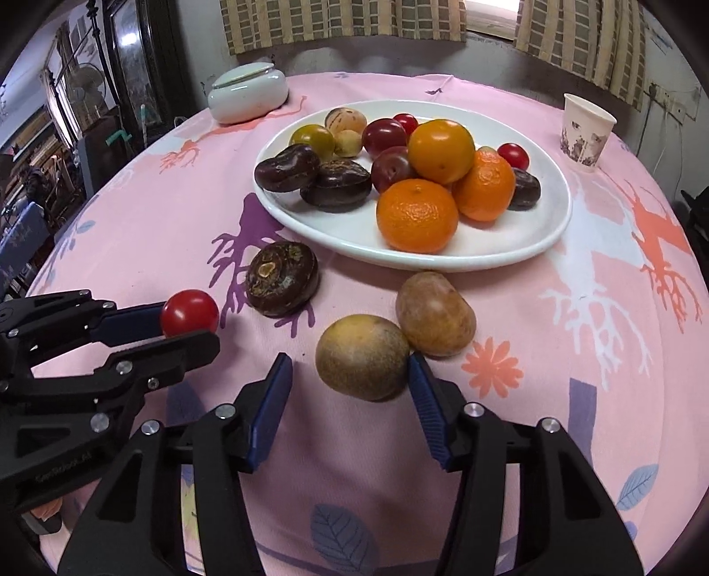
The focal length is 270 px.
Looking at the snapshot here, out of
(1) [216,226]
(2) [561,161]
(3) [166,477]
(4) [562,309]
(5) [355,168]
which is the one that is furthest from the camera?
(2) [561,161]

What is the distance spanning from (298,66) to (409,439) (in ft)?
4.010

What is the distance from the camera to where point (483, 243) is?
0.513ft

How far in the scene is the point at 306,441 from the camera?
0.110 meters

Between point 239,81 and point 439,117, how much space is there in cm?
30.2

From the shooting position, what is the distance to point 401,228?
5.32 inches

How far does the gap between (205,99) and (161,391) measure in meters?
1.572

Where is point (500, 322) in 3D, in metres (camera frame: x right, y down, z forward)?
(0.082, 0.018, 0.133)

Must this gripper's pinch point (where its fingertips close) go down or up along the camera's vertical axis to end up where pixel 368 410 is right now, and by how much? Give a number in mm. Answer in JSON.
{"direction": "down", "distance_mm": 19}

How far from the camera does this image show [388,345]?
0.109 m

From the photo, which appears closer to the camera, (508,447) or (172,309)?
(508,447)

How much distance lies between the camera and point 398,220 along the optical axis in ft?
0.442

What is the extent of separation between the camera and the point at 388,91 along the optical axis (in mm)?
343

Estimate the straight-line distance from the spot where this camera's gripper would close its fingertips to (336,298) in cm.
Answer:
4.0

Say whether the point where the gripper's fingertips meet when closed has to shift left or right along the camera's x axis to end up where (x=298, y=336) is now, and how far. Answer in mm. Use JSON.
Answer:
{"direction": "left", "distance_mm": 28}

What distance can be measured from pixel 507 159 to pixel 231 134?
13.75 inches

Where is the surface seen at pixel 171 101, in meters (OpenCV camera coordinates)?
(-0.892, -0.933, 0.885)

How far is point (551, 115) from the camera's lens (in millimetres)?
299

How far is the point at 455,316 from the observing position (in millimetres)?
107

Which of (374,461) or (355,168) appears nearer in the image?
(374,461)

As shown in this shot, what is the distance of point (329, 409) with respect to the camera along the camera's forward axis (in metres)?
0.118

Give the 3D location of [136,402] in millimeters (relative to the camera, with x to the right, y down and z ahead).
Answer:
(-78, 41, 70)

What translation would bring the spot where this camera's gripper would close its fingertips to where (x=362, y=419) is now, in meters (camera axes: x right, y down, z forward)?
(0.004, 0.023, -0.015)

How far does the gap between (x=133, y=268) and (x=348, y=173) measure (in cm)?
20.0

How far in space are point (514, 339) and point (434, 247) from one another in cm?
6.7

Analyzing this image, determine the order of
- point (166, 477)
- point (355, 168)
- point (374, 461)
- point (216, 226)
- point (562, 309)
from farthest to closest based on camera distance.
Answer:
point (216, 226), point (355, 168), point (562, 309), point (374, 461), point (166, 477)

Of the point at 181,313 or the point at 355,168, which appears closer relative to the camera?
the point at 181,313
